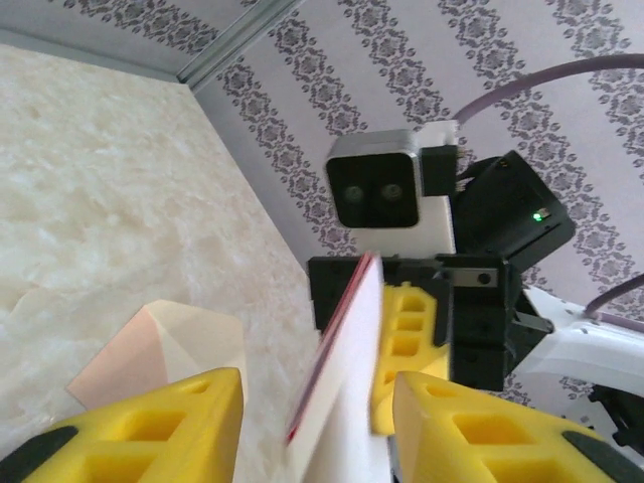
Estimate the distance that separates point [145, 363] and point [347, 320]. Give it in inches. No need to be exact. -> They're about 13 inches apart.
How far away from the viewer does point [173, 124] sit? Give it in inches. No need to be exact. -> Roughly 25 inches.
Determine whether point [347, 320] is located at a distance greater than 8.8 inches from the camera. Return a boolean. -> False
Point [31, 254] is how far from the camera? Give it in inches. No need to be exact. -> Somewhere near 13 inches.
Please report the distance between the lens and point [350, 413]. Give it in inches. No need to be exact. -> Roughly 4 inches.
